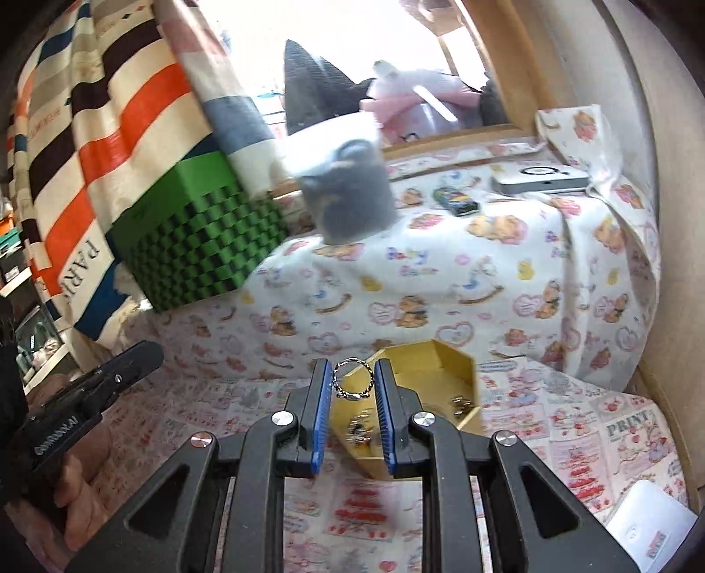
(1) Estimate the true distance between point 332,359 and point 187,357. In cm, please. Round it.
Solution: 25 cm
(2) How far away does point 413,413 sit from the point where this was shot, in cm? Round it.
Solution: 8 cm
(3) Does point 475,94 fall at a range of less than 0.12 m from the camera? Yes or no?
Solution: No
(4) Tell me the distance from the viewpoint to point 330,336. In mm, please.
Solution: 271 mm
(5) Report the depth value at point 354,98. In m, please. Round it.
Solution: 0.39 m
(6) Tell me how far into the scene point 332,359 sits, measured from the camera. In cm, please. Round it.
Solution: 29 cm
